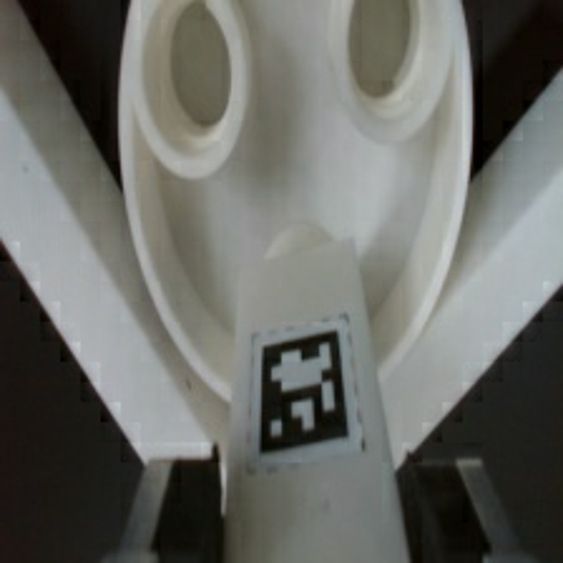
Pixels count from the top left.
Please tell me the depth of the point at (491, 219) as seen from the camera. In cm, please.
13.4 centimetres

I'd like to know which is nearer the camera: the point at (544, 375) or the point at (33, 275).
The point at (33, 275)

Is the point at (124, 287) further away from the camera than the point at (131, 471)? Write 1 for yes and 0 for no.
0

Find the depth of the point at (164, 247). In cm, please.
13.2 centimetres

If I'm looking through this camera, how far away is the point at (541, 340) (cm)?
16.6 centimetres

